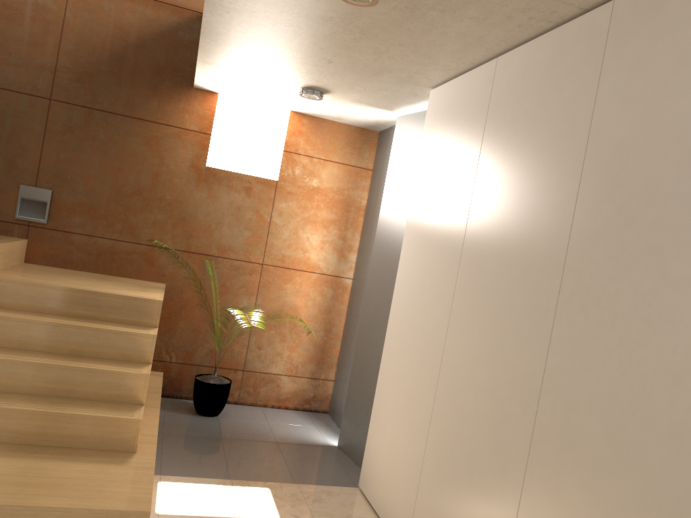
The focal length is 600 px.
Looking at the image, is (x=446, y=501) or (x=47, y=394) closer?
(x=446, y=501)

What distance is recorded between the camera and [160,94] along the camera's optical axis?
4.74 metres

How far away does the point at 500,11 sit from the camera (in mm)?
2416

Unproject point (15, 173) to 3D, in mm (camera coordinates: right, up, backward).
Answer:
(-2484, 647, -4500)

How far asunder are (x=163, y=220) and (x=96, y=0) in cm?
174

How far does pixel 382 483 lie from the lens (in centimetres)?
334

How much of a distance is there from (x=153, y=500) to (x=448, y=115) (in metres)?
2.57

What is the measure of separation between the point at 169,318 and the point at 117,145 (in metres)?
1.43

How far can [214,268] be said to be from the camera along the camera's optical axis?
4.84 metres

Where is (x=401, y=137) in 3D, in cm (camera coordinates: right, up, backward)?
(41, 87, -432)

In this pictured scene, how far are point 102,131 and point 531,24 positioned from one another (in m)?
3.42

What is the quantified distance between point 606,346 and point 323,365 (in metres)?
3.59

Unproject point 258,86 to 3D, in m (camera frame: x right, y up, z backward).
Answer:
(-0.64, 1.27, -4.40)

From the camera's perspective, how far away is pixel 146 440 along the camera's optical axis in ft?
11.1

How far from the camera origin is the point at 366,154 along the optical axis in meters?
5.23

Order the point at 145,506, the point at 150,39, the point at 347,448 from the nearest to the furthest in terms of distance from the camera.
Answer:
the point at 145,506, the point at 347,448, the point at 150,39

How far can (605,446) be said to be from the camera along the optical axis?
180 cm

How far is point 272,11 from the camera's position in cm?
285

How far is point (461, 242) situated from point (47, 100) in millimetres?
3434

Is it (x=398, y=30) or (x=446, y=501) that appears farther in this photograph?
(x=398, y=30)

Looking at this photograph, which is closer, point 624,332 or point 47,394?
point 624,332

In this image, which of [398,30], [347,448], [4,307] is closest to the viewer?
[398,30]

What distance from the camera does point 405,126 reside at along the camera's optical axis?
429cm
